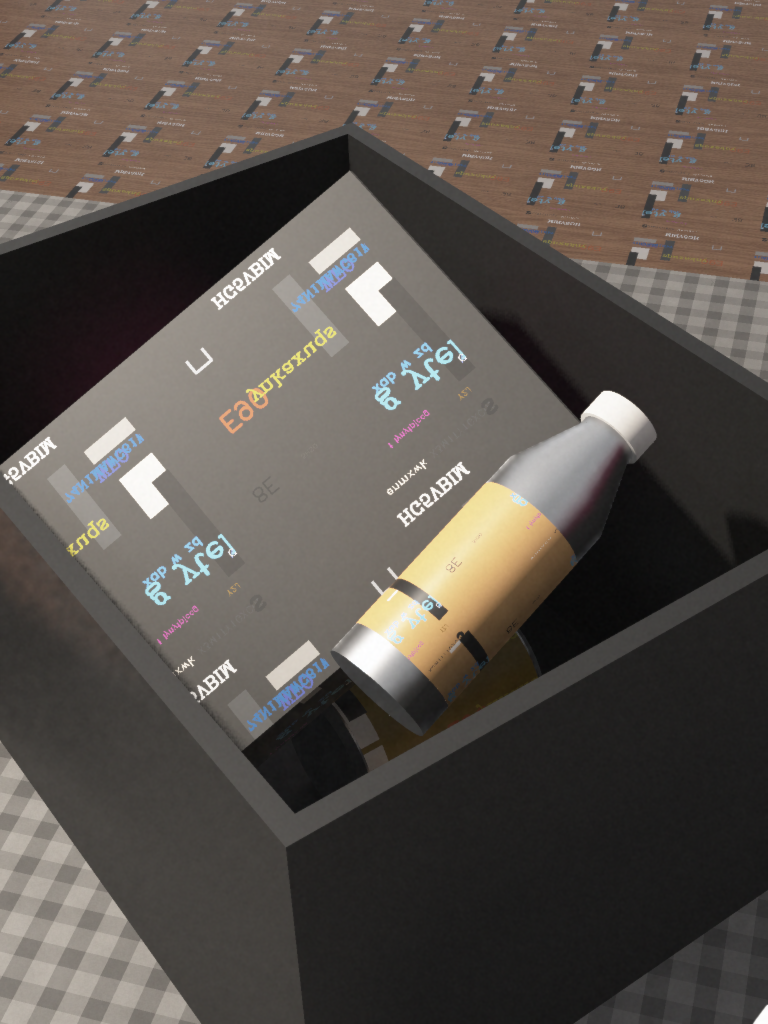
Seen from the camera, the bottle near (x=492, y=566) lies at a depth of 24.8 in.
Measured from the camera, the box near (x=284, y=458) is 27.8 in away.
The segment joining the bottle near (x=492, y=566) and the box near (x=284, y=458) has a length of 4.9 in.
